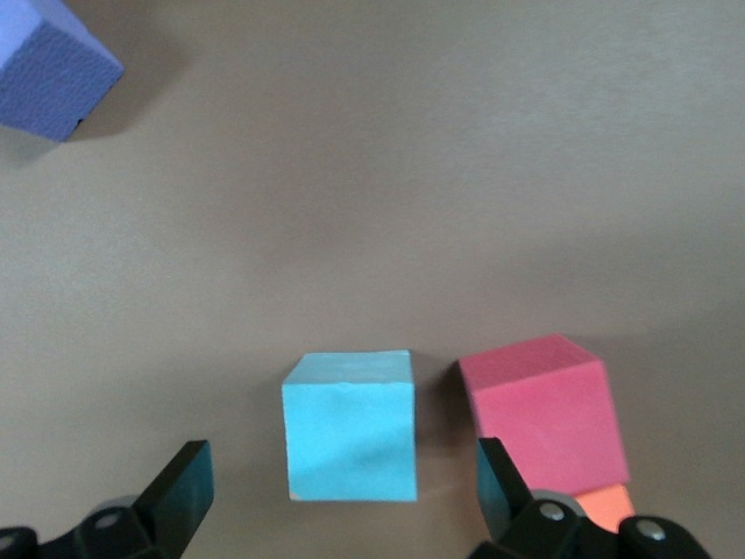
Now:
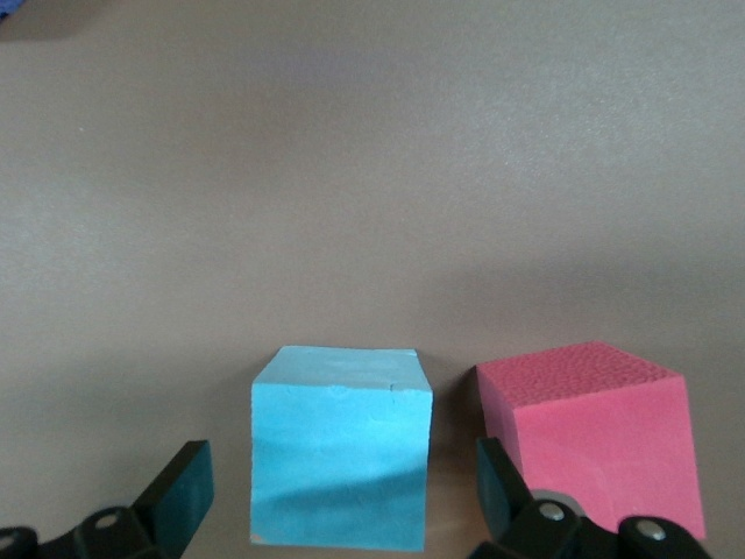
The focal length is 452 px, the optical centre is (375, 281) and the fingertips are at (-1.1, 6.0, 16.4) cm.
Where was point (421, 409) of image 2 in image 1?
[405, 396]
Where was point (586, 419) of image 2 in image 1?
[530, 396]
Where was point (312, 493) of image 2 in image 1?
[331, 462]
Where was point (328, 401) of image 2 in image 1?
[337, 394]
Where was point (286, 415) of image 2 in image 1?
[308, 406]
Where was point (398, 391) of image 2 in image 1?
[387, 384]
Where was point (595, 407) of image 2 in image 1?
[536, 386]
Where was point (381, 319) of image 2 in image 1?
[380, 328]
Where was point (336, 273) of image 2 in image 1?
[344, 294]
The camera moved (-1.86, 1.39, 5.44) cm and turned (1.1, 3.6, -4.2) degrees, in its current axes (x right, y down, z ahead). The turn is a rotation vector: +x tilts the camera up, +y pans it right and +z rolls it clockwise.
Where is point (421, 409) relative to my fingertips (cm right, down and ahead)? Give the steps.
Same point in image 1: (405, 396)
Lens distortion: small
With the camera's turn undone = (405, 396) rotated by (-1.1, -3.6, 4.2) degrees = (368, 406)
Parallax in x = 368 − 421 = -53 px
Pixels from centre = 368 − 375 = -7 px
Depth = (focal length × move right − pixels from centre × move ahead) / parallax = (452 × (-1.86) − (-7) × 5.44) / (-53) = (-840.72 − (-38.08)) / (-53) = -802.64 / (-53) = 15.1 cm
Right of the camera = (x − centre x) × depth / focal length = (421 − 375) × 15.1 / 452 = 1.5 cm
Down from the camera = (y − centre y) × depth / focal length = (409 − 281) × 15.1 / 452 = 4.3 cm
Offset = (right, down, depth) − fingertips = (1.5, 4.3, 15.1) − (-1.1, 6.0, 16.4) = (2.6, -1.7, -1.3) cm
Would closing now pinch that exact spot? maybe
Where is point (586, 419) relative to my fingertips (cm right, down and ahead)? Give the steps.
Same point in image 1: (530, 396)
Lens distortion: small
With the camera's turn undone = (530, 396) rotated by (-1.1, -3.6, 4.2) degrees = (491, 413)
Parallax in x = 491 − 586 = -95 px
Pixels from centre = 491 − 375 = 116 px
Depth = (focal length × move right − pixels from centre × move ahead) / parallax = (452 × (-1.86) − 116 × 5.44) / (-95) = (-840.72 − 631.04) / (-95) = -1471.76 / (-95) = 15.5 cm
Right of the camera = (x − centre x) × depth / focal length = (586 − 375) × 15.5 / 452 = 7.2 cm
Down from the camera = (y − centre y) × depth / focal length = (419 − 281) × 15.5 / 452 = 4.7 cm
Offset = (right, down, depth) − fingertips = (7.2, 4.7, 15.5) − (-1.1, 6.0, 16.4) = (8.3, -1.3, -0.9) cm
Would closing now pinch that exact spot? no
